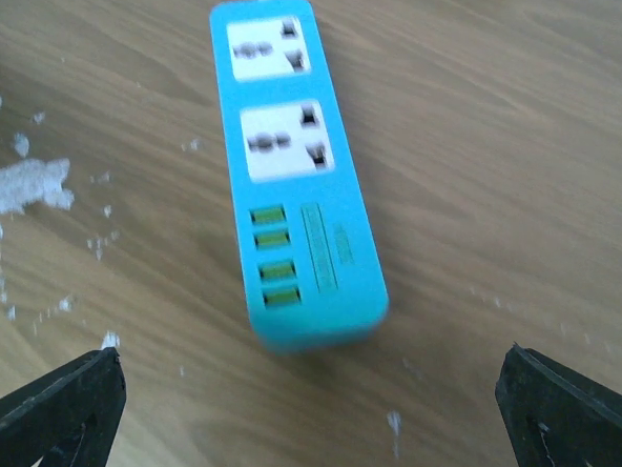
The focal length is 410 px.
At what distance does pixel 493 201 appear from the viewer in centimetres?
19.2

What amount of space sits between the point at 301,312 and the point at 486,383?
0.08m

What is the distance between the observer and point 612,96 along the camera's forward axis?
0.714ft

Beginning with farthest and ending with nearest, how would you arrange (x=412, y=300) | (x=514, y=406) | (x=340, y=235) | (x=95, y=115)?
(x=95, y=115)
(x=412, y=300)
(x=340, y=235)
(x=514, y=406)

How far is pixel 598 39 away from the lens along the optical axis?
0.763 feet

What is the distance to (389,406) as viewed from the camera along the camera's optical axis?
158 mm

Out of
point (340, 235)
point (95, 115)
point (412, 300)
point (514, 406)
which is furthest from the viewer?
point (95, 115)

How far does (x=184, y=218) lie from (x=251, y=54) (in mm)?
79

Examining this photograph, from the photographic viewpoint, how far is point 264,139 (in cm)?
16.5

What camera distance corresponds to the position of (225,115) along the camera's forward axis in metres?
0.17

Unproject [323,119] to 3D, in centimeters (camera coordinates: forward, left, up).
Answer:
(16.9, -0.5, 4.7)

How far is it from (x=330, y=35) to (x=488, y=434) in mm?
208

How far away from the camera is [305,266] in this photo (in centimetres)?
14.6

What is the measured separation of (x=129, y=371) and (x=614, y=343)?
197mm

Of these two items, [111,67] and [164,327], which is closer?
[164,327]

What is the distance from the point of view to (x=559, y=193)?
195 millimetres

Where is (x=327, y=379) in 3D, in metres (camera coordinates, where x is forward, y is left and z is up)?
(0.161, -0.006, -0.057)

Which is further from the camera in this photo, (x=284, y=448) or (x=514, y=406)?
(x=284, y=448)

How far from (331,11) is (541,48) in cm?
12.0

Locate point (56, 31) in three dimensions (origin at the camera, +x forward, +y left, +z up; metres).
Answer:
(0.222, 0.140, 0.111)

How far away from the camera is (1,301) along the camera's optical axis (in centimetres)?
16.8

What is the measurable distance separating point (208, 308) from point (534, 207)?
0.15 meters
